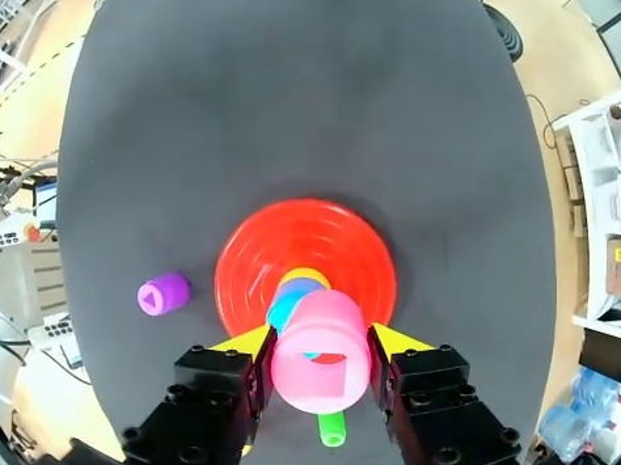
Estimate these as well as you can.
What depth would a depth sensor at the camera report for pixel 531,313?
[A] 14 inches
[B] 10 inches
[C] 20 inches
[B] 10 inches
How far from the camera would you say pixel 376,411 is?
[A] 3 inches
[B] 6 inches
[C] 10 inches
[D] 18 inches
[C] 10 inches
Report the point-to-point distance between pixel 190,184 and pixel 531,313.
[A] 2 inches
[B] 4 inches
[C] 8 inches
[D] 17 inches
[D] 17 inches
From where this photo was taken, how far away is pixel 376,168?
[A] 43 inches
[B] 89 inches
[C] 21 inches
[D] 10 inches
[D] 10 inches
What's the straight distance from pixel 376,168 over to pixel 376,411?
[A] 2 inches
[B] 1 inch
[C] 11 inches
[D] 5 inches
[C] 11 inches
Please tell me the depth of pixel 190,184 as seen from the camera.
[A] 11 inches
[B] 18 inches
[A] 11 inches
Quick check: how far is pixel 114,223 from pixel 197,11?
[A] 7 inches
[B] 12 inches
[B] 12 inches
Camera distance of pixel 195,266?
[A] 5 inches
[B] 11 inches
[B] 11 inches
